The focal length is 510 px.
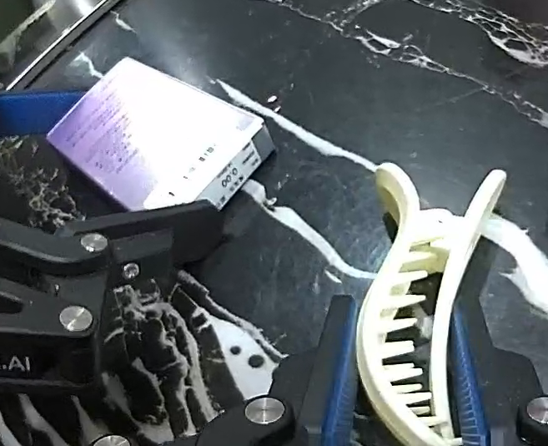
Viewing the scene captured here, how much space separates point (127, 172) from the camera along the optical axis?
0.173 m

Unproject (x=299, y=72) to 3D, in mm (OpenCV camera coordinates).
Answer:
(9, -60, 199)

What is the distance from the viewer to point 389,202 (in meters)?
0.147

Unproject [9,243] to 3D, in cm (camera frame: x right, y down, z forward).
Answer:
(-6.4, 0.6, 11.2)

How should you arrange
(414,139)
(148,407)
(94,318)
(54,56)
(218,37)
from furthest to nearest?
(54,56), (218,37), (414,139), (148,407), (94,318)

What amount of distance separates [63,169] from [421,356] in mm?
165

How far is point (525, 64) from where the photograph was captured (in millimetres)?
168

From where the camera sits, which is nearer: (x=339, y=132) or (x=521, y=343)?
(x=521, y=343)

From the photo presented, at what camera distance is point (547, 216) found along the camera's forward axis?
133 millimetres

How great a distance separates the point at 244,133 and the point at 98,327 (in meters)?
0.083

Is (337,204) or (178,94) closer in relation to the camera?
(337,204)

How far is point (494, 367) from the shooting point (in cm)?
8.5

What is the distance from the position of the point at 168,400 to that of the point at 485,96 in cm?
14.3

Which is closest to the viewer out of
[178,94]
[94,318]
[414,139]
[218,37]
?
[94,318]

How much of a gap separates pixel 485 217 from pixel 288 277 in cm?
5.9

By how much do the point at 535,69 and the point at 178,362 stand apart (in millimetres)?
158

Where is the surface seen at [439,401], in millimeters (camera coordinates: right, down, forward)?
(35, 40, 105)

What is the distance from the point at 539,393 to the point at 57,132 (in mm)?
195

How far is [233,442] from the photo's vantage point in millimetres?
75

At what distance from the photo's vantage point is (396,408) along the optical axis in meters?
0.103

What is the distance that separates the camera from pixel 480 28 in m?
0.185

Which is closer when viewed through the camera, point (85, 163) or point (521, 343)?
point (521, 343)

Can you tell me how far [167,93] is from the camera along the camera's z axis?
0.187 metres
